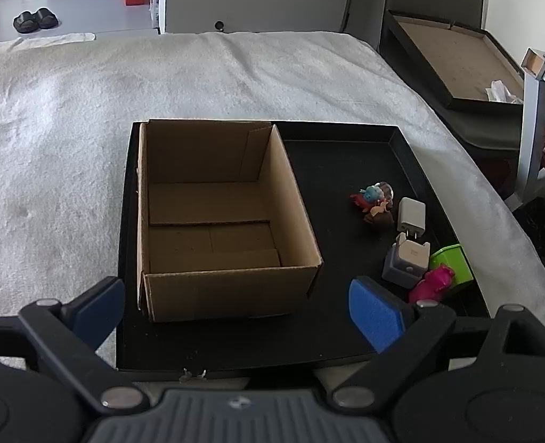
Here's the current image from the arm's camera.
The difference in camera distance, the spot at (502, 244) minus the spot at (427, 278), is 8.9 cm.
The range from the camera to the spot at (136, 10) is 182.5 cm.
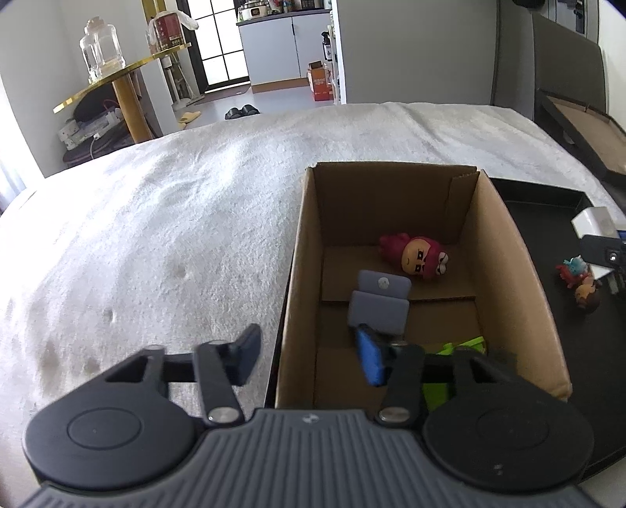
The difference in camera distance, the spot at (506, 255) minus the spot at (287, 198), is -18.8 cm.
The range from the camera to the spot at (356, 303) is 19.0 cm.
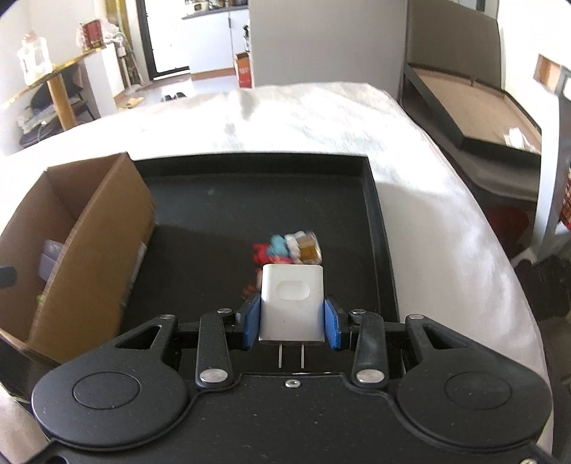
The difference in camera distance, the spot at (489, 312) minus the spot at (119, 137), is -27.9 cm.
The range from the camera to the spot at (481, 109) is 47.5 cm.
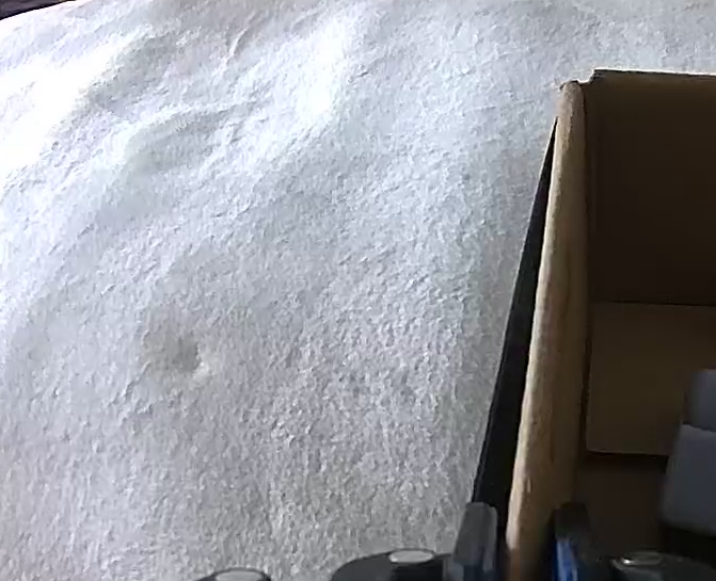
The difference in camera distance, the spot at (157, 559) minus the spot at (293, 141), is -17.8 cm.
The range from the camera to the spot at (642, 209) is 22.8 cm.
